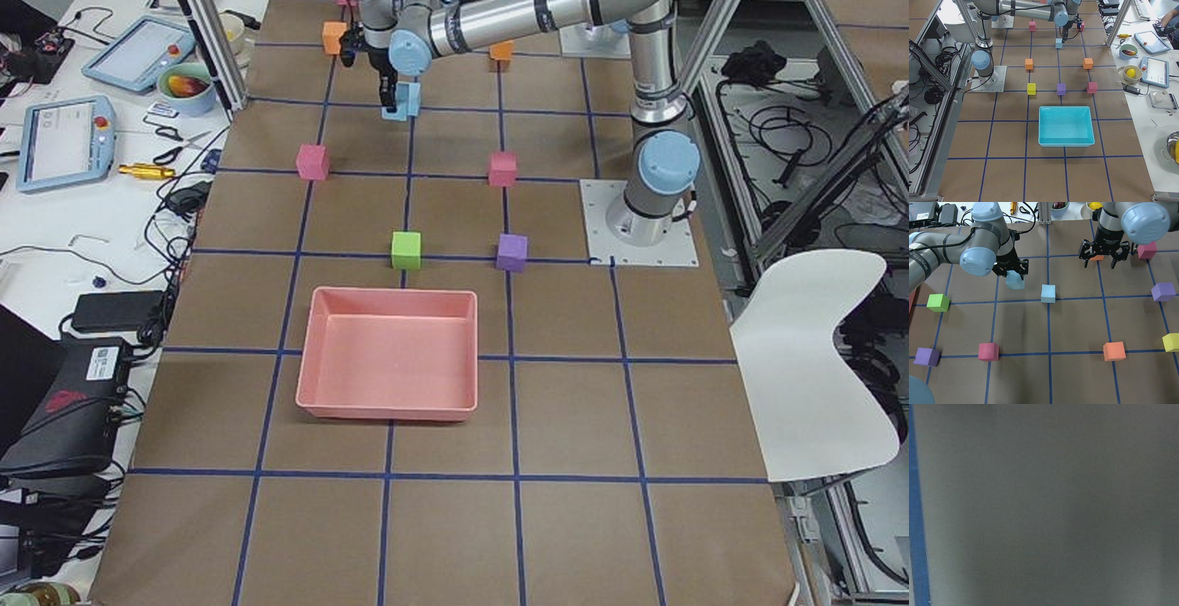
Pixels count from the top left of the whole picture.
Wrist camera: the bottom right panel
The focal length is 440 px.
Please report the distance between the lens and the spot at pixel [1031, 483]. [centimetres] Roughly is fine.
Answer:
27 centimetres
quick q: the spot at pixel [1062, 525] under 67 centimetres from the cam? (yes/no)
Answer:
Yes
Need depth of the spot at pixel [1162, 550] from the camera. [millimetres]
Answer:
273 millimetres
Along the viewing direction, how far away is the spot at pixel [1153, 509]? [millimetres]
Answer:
270 millimetres
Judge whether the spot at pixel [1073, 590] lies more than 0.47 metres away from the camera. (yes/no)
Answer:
No
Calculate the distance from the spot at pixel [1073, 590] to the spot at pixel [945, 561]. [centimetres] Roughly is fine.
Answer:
8 centimetres
